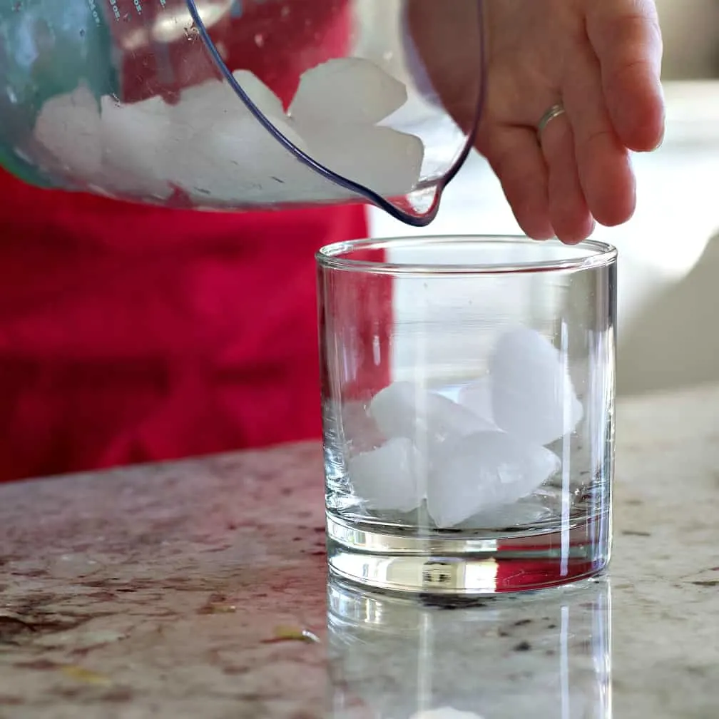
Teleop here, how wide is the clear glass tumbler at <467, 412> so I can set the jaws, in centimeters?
I'd estimate 7.9 cm.
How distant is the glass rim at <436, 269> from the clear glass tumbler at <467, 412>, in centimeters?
It's about 4.0 cm.
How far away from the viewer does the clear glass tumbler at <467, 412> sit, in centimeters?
I'd estimate 52.2 cm.
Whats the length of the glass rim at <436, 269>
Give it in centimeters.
around 8.4 cm
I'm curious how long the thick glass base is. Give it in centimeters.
around 7.8 cm
